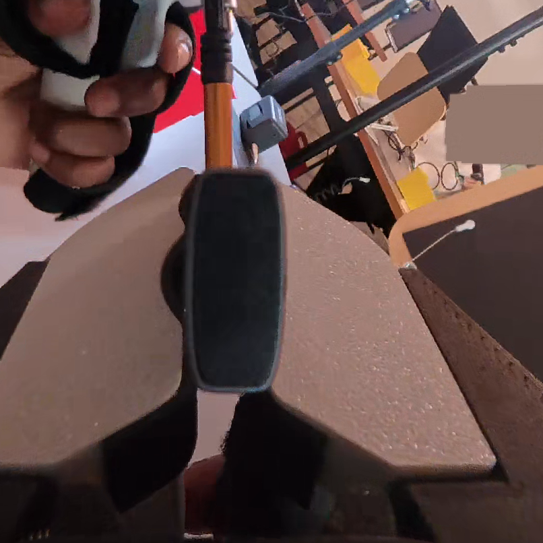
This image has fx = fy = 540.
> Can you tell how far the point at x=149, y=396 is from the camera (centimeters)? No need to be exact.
7cm
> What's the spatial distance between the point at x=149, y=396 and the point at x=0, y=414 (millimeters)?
19mm
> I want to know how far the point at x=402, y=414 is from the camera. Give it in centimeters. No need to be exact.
7cm
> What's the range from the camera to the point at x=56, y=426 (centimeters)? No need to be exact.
7cm
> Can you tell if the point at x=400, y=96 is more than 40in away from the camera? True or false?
True
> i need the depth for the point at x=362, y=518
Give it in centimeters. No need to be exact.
6cm
